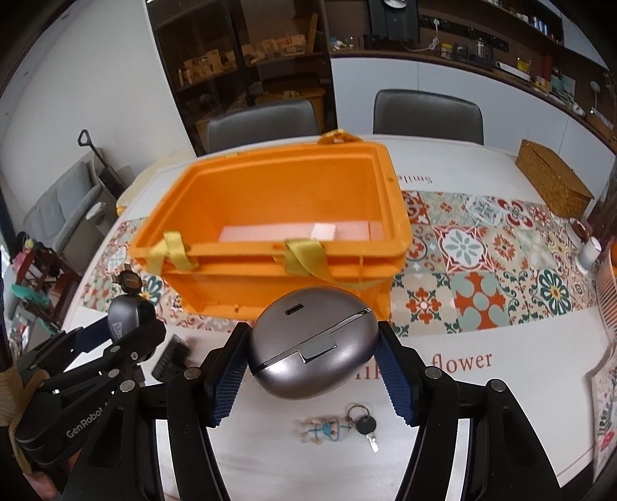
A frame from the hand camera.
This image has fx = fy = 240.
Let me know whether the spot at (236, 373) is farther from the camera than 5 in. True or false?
false

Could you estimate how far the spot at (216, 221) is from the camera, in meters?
0.387 m

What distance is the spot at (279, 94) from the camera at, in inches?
43.4 in

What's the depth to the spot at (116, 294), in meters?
0.372 m

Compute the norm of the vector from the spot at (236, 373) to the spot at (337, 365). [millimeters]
42 mm

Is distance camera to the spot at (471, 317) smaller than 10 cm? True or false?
false

